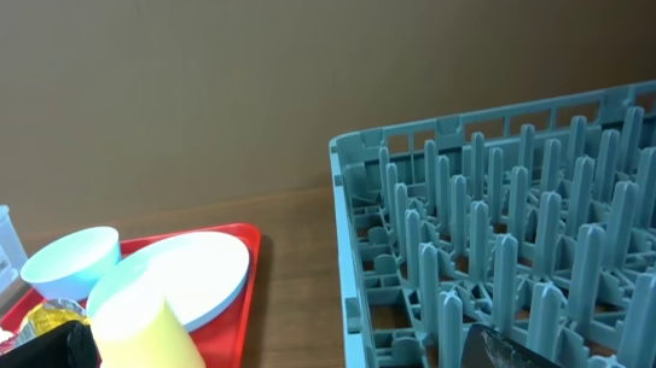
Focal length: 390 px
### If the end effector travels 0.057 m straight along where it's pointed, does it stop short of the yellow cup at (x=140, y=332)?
Yes

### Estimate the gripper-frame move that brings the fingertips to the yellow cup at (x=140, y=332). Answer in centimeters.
Left: 9.6 cm, then down: 13.1 cm, then forward: 14.0 cm

